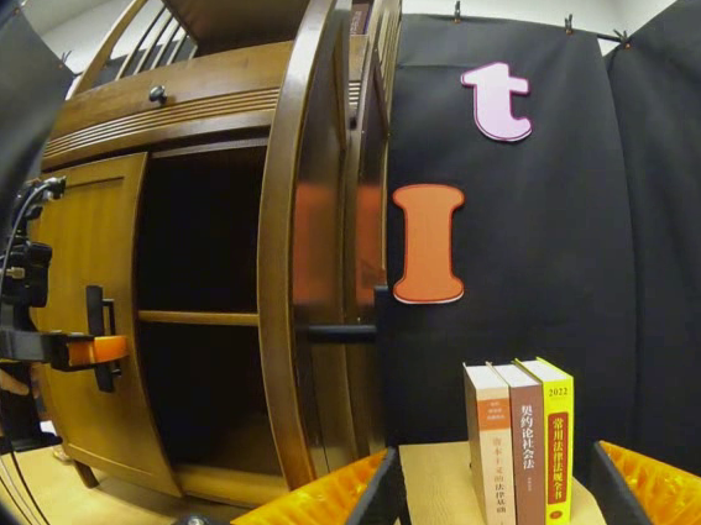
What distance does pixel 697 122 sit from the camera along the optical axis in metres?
0.654

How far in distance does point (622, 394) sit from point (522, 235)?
1.949ft

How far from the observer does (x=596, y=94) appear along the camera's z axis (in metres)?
0.958

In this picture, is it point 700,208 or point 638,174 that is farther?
point 638,174

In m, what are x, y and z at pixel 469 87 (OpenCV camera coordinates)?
(0.309, -0.590, 1.021)

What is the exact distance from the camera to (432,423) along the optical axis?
952mm

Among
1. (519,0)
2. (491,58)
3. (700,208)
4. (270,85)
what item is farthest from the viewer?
(519,0)

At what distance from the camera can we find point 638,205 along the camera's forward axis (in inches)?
34.83

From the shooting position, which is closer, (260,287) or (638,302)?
(260,287)

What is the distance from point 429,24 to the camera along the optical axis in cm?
107.5

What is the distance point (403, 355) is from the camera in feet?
3.228

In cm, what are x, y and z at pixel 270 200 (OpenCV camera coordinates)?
(-3.0, -2.4, 13.9)

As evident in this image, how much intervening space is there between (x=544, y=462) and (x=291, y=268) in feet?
1.564

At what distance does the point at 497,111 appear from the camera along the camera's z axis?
99.8cm

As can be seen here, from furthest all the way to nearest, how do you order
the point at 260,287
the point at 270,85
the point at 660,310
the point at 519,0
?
the point at 519,0 > the point at 660,310 > the point at 270,85 > the point at 260,287

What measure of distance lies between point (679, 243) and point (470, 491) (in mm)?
840

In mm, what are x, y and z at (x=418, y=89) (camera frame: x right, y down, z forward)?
(161, -567, 1037)

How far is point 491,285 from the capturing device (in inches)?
37.53

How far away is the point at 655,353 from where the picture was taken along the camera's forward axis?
0.786m

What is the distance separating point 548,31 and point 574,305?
3.519ft

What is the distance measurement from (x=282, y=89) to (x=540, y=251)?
37.35 inches

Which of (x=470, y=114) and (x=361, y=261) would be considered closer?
(x=361, y=261)

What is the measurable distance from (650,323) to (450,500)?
0.750 metres
